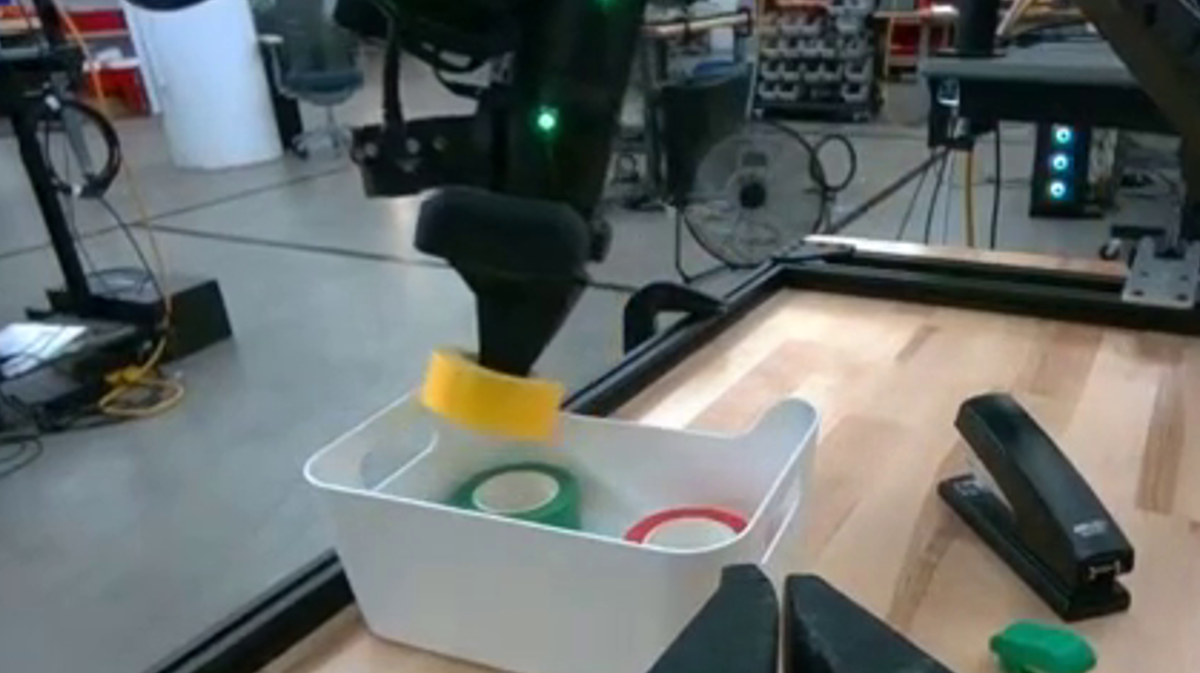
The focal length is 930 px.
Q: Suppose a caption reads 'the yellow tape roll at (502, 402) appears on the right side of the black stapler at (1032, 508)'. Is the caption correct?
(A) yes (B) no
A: B
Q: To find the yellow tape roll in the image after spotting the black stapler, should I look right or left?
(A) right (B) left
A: B
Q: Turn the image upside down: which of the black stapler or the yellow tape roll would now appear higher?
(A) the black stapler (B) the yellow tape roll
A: A
